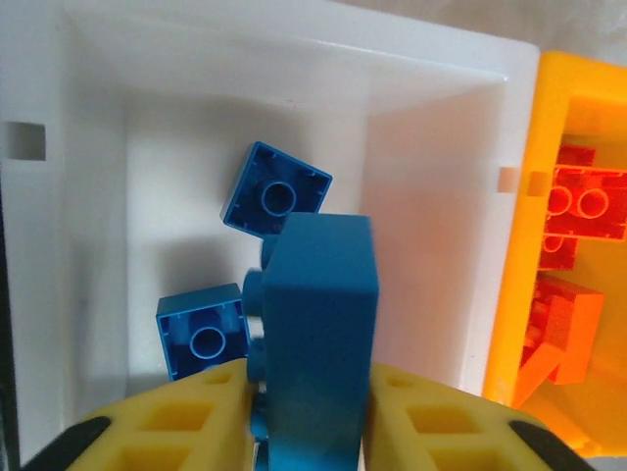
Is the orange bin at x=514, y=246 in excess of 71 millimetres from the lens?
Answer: Yes
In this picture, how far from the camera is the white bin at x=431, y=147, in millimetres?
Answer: 126 millimetres
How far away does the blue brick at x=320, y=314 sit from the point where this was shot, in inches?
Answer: 2.6 inches
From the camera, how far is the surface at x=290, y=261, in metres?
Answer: 0.070 metres
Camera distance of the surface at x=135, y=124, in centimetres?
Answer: 14.2 centimetres
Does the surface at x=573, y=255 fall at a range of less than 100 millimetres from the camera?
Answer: No
